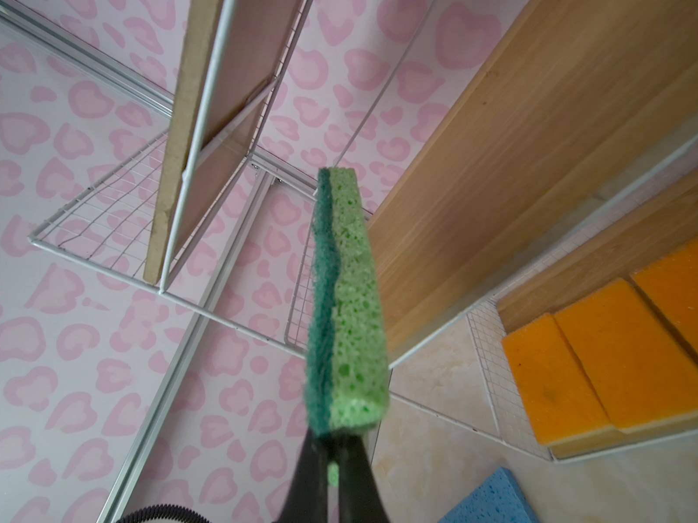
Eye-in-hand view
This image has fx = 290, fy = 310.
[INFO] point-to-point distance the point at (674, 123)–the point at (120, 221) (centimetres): 67.8
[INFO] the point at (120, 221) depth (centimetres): 51.9
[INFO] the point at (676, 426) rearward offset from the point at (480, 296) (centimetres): 8.8
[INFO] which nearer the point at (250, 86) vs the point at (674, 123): point at (674, 123)
